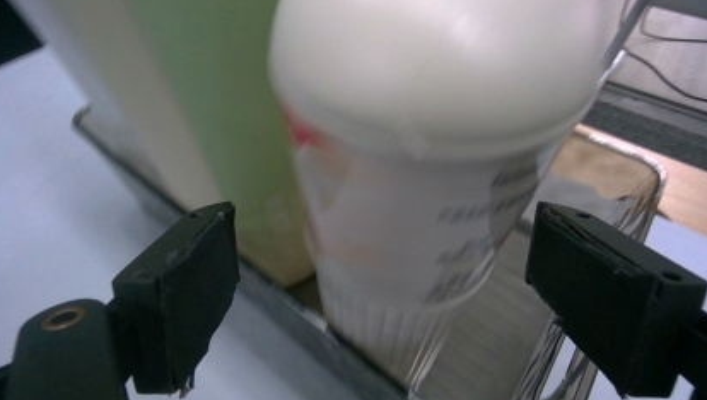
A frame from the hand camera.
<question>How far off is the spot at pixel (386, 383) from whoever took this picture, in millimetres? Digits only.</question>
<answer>117</answer>
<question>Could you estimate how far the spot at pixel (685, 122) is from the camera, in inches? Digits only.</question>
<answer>46.7</answer>
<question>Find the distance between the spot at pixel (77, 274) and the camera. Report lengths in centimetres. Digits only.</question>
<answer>22.5</answer>
